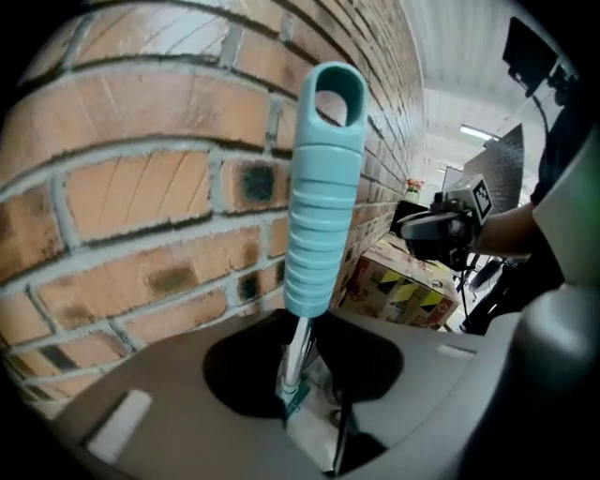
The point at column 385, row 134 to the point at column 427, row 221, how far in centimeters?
31.8 cm.

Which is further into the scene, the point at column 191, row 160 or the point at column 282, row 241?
The point at column 282, row 241.

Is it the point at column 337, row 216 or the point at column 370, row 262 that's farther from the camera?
The point at column 370, row 262.

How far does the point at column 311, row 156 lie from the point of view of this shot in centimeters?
5.3 cm.

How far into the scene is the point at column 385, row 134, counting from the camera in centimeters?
31.0 cm.

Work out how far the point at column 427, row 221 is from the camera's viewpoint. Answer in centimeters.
15.9 cm.

